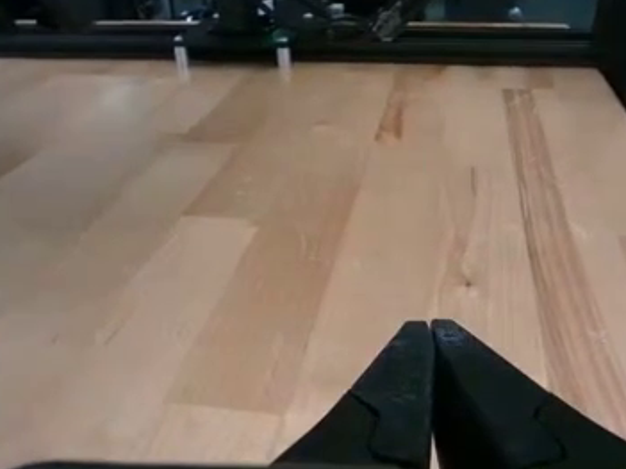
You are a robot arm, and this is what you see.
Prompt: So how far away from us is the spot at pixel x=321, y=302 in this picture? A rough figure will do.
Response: 26 centimeters

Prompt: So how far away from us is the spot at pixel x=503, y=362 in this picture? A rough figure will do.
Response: 8 centimeters

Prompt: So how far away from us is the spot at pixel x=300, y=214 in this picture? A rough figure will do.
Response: 33 centimeters

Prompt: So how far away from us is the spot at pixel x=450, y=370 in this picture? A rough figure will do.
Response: 8 centimeters

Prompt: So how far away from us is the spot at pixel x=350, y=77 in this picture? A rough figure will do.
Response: 54 centimeters

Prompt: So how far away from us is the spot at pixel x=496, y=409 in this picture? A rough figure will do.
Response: 7 centimeters

